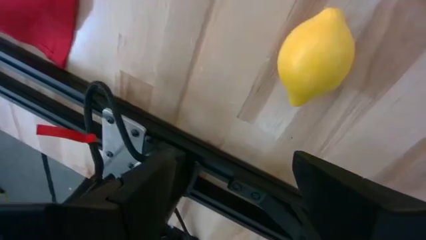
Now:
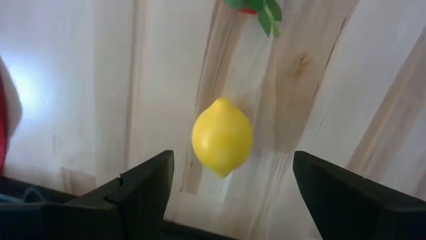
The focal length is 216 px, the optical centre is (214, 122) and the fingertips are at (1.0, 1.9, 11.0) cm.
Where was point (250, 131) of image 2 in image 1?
[352, 56]
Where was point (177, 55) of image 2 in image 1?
out of view
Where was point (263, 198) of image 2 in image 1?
[323, 142]
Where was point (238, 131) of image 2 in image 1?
[341, 52]
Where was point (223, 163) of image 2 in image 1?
[306, 88]
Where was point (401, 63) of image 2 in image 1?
out of view
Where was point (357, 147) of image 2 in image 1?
out of view
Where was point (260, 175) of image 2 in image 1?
[330, 117]
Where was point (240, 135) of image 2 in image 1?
[342, 57]
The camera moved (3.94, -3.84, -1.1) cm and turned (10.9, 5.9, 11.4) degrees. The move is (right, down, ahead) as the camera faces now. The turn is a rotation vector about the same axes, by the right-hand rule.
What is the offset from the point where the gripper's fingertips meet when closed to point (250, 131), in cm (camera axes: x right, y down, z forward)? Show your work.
In image 1: (352, 56)
Lens distortion: small
Without the rotation = (352, 56) rotated by (-10.9, -5.9, -11.4) degrees = (307, 80)
Shift in x = 307 - 250 = 57 px
Pixels from centre = 307 - 214 = 93 px
Depth = (focal length * move right - pixels from centre * move ahead) / shift = (216 * 3.94 - 93 * (-1.1)) / 57 = (851.04 - (-102.3)) / 57 = 953.34 / 57 = 16.7 cm
Right of the camera = (x - centre x) * depth / focal length = (250 - 214) * 16.7 / 216 = 2.8 cm
Down from the camera = (y - centre y) * depth / focal length = (131 - 122) * 16.7 / 216 = 0.7 cm
Offset = (right, down, depth) - fingertips = (2.8, 0.7, 16.7) - (1.0, 1.9, 11.0) = (1.8, -1.2, 5.7) cm
Between the fingers? no
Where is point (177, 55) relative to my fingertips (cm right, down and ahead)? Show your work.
In image 1: out of view, so can't triangulate
Estimated depth: about 17.9 cm
Right of the camera = (x - centre x) * depth / focal length = (177 - 214) * 17.9 / 216 = -3.1 cm
Down from the camera = (y - centre y) * depth / focal length = (55 - 122) * 17.9 / 216 = -5.6 cm
Offset = (right, down, depth) - fingertips = (-3.1, -5.6, 17.9) - (1.0, 1.9, 11.0) = (-4.1, -7.5, 6.9) cm
Between the fingers? no
